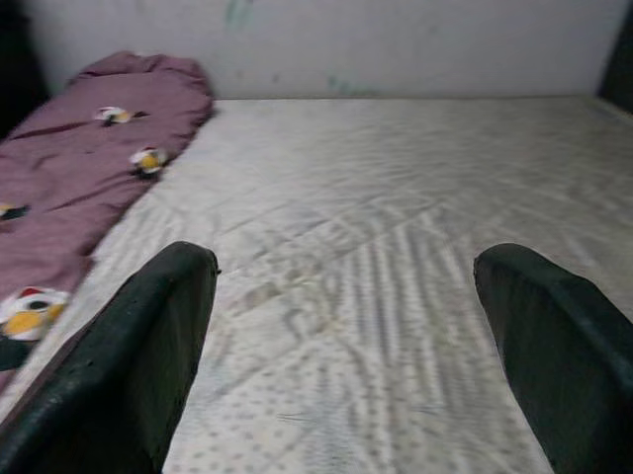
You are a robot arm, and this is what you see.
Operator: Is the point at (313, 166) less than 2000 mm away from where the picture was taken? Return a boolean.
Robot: true
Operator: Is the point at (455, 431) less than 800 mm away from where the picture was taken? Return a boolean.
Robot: true
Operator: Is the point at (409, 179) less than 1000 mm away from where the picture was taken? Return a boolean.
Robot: true
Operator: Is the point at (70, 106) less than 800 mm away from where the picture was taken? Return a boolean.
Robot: false
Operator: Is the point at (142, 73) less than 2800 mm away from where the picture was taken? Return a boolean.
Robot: true
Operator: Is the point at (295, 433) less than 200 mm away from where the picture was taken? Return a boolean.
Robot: false
